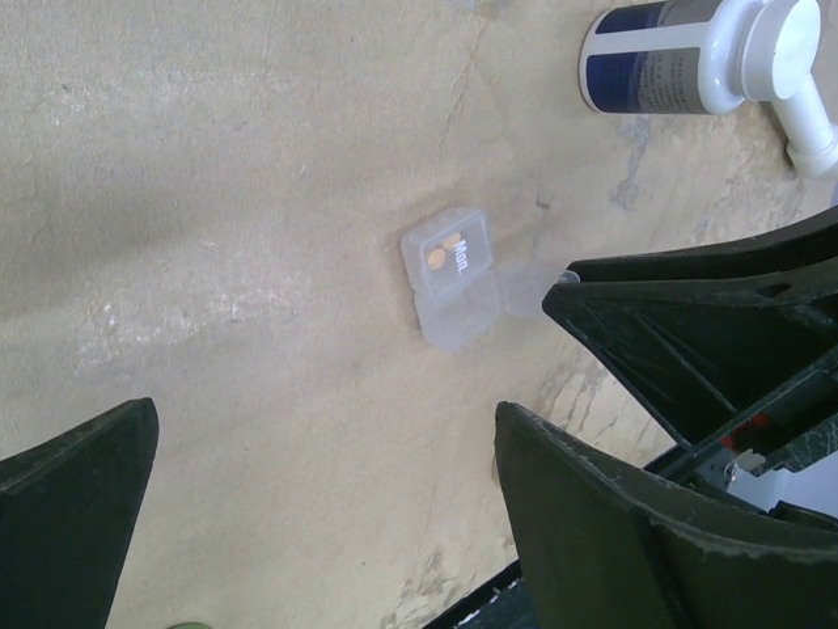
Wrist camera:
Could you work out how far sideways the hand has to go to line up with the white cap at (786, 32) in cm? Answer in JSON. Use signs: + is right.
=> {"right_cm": 18}
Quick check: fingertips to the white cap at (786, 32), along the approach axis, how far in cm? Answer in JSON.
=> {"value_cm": 15}
